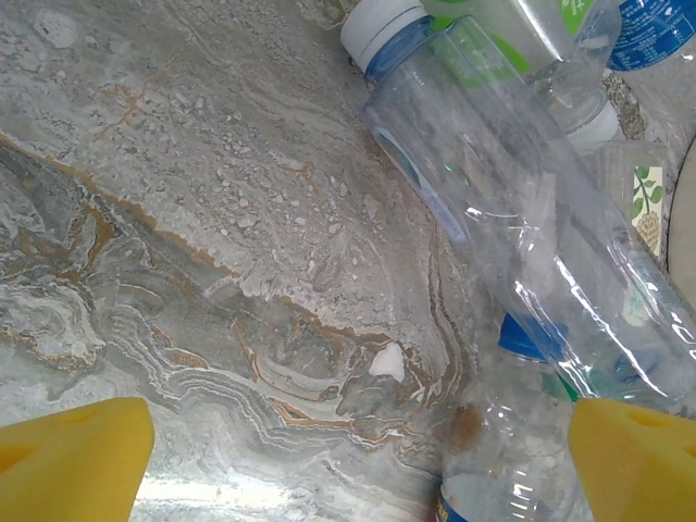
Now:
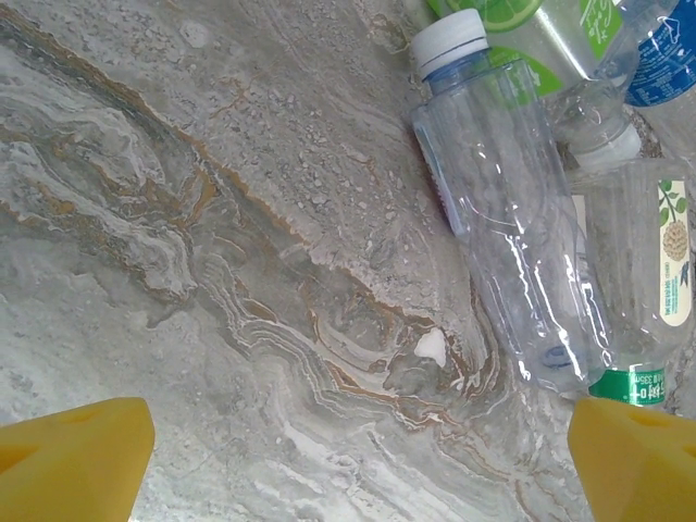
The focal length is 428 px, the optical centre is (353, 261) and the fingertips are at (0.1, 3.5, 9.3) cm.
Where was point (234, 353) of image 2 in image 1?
[161, 410]
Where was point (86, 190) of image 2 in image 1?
out of view
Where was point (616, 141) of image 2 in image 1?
[590, 124]
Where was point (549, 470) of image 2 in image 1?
[514, 459]
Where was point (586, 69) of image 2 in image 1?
[559, 48]
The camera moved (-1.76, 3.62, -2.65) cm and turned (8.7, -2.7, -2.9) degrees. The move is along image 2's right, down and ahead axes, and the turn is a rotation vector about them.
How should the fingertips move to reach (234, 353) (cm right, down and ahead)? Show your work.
Same point in image 1: (161, 410)
Lens distortion: small
Without the rotation = (161, 410) rotated by (-8.7, 2.7, 2.9) degrees = (164, 473)
Parallax in y = 473 - 353 = 120 px
Pixels from centre = 473 - 261 = 212 px
Depth = (focal length * move down - pixels from centre * move ahead) / parallax = (428 * 3.62 - 212 * (-2.65)) / 120 = (1549.36 - (-561.8)) / 120 = 2111.16 / 120 = 17.6 cm
Right of the camera = (x - centre x) * depth / focal length = (234 - 353) * 17.6 / 428 = -4.9 cm
Down from the camera = (y - centre y) * depth / focal length = (353 - 261) * 17.6 / 428 = 3.8 cm
From the fingertips = (right, down, depth) - fingertips = (-4.9, 3.8, 17.6) - (0.1, 3.5, 9.3) = (-5.0, 0.3, 8.3) cm
Between the fingers? no
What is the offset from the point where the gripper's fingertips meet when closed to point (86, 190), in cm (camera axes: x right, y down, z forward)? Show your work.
Same point in image 1: out of view, so can't triangulate
Depth by eye: about 15.2 cm
Right of the camera = (x - centre x) * depth / focal length = (86 - 353) * 15.2 / 428 = -9.5 cm
Down from the camera = (y - centre y) * depth / focal length = (190 - 261) * 15.2 / 428 = -2.5 cm
From the fingertips = (right, down, depth) - fingertips = (-9.5, -2.5, 15.2) - (0.1, 3.5, 9.3) = (-9.6, -6.0, 5.9) cm
Between the fingers? no
